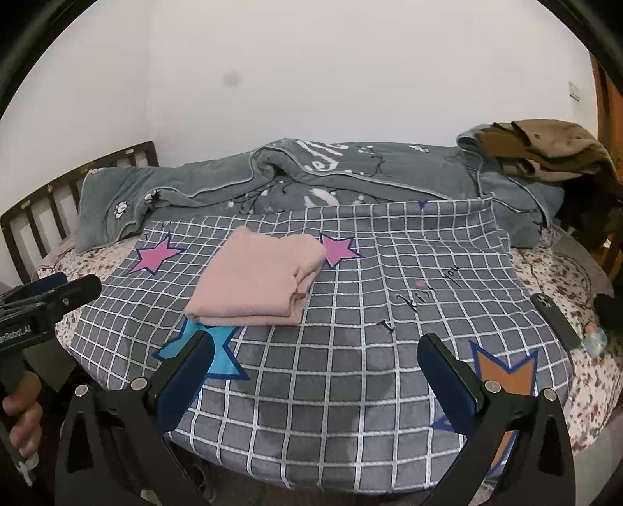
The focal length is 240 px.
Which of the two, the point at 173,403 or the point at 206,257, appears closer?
the point at 173,403

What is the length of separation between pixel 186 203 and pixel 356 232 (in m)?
0.521

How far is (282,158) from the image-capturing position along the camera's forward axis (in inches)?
24.26

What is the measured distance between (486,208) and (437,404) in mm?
500

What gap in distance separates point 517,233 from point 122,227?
1237mm

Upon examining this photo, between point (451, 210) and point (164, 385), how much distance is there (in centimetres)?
61.4

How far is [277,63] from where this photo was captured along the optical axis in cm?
72.6

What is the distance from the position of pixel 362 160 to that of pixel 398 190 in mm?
163

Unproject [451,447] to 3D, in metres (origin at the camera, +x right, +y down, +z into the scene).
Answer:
(0.152, 0.204, 0.178)

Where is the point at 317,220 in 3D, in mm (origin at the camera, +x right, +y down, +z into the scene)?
(3, -117, 612)

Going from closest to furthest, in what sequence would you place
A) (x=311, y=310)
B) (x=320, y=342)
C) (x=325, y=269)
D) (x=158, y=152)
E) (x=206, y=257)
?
1. (x=320, y=342)
2. (x=311, y=310)
3. (x=325, y=269)
4. (x=206, y=257)
5. (x=158, y=152)

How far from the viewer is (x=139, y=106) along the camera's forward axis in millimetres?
834

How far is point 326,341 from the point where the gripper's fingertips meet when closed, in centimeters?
19.1

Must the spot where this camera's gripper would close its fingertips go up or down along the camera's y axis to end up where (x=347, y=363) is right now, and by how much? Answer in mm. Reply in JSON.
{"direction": "down", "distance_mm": 85}

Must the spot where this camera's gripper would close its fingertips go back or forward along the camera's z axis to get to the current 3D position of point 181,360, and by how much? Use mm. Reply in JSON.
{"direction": "back", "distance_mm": 53}

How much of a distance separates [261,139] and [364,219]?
0.676 metres

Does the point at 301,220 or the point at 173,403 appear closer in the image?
the point at 173,403

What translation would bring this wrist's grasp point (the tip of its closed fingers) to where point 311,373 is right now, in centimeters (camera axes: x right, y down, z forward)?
(-0.7, 9.5, 14.4)

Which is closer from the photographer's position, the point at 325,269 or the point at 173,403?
the point at 173,403

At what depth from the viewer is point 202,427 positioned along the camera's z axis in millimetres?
233

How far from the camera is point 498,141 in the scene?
0.421m

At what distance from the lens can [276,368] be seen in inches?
11.06

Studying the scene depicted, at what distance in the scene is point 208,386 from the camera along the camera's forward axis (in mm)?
268

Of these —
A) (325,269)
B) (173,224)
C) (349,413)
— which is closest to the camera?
(349,413)

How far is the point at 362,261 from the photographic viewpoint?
1.576 ft

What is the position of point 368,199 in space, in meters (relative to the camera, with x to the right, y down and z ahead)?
(0.139, -0.173, 0.602)

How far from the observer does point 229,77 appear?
30.77 inches
